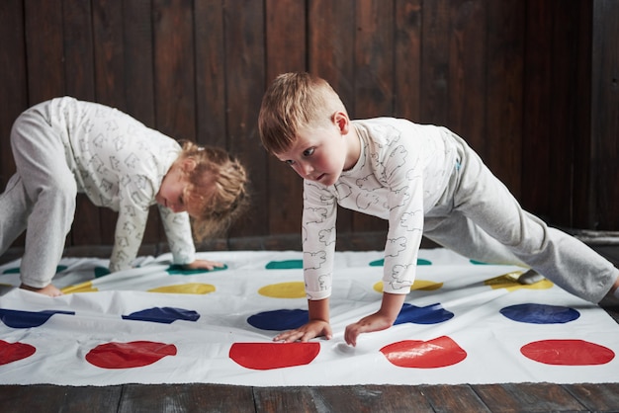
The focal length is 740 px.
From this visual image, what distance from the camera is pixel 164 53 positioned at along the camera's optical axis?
241 centimetres

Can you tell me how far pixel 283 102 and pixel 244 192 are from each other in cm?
68

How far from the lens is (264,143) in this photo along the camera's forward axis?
1261mm

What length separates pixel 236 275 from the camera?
1900 mm

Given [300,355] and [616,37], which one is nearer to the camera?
[300,355]

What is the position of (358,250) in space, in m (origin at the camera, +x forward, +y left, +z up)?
(2.27, -0.15, -0.13)

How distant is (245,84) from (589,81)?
109cm

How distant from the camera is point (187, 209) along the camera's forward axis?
71.1 inches

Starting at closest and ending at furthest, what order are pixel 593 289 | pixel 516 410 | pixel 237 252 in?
pixel 516 410 < pixel 593 289 < pixel 237 252

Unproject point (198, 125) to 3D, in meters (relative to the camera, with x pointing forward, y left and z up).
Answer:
(2.45, 0.37, 0.27)

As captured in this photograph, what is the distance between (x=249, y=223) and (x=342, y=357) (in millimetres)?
1315

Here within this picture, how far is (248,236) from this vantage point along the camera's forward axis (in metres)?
2.55

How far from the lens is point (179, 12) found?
240cm

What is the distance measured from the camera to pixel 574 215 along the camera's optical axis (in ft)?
8.00

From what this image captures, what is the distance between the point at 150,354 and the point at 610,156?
1653mm

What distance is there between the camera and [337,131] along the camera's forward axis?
1.29 meters

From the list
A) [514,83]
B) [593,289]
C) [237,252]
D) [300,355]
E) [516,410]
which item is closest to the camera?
[516,410]

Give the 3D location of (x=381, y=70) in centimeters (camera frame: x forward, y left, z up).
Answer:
(251, -24, 46)

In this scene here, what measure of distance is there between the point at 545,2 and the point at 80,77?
5.16 feet

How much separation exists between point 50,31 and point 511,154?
1.60 m

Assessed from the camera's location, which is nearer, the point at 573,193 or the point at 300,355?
the point at 300,355

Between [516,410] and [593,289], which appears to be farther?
[593,289]

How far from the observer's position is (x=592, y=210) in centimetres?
235
